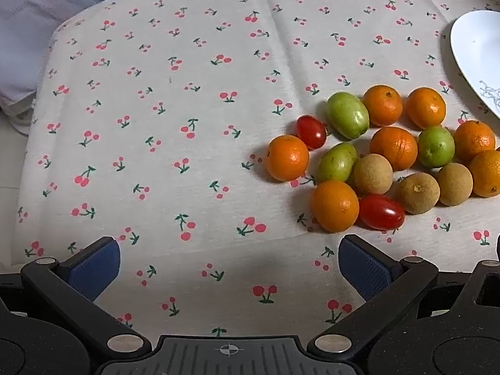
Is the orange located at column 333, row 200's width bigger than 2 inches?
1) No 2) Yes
1) No
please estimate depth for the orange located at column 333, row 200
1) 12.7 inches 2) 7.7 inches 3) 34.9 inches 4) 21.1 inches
2) 7.7 inches
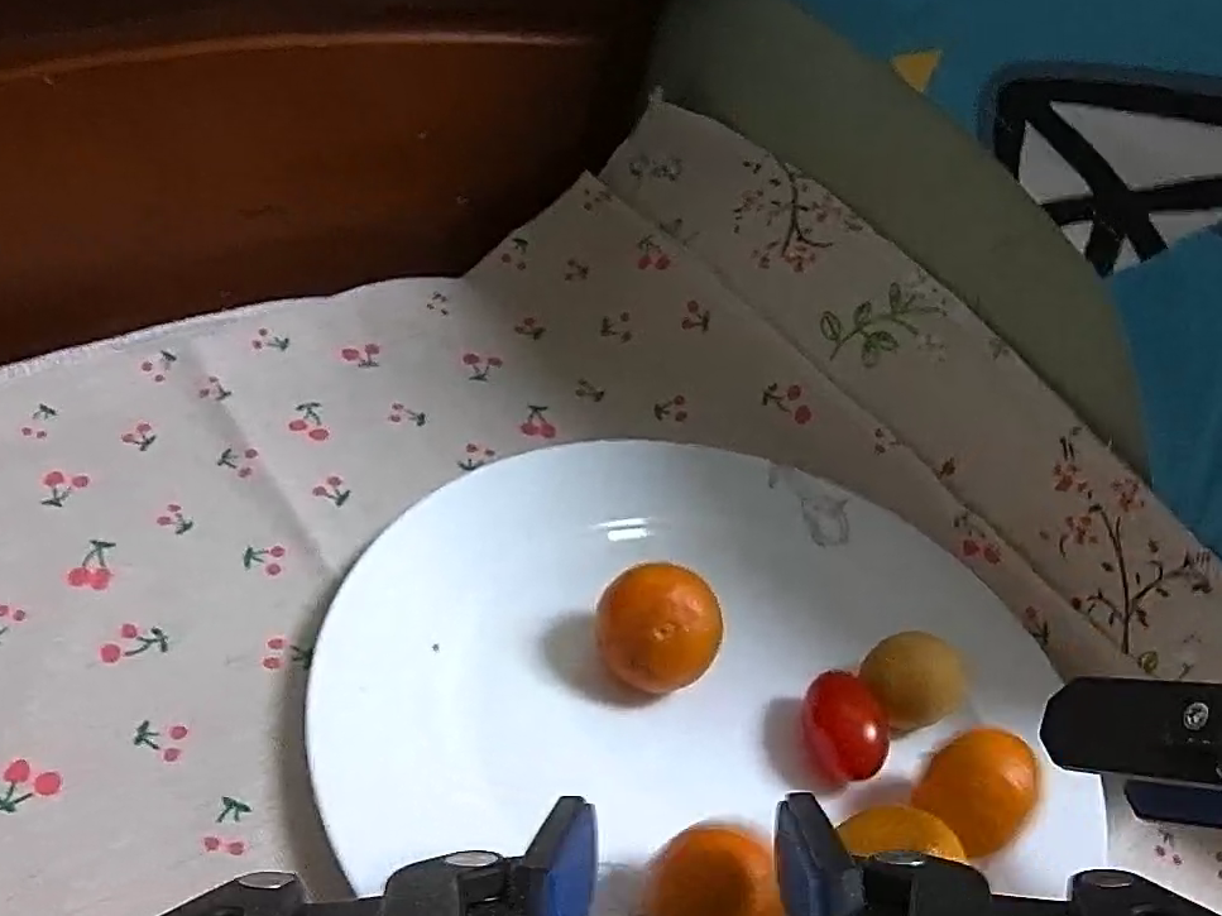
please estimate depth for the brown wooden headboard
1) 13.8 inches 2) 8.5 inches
2) 8.5 inches
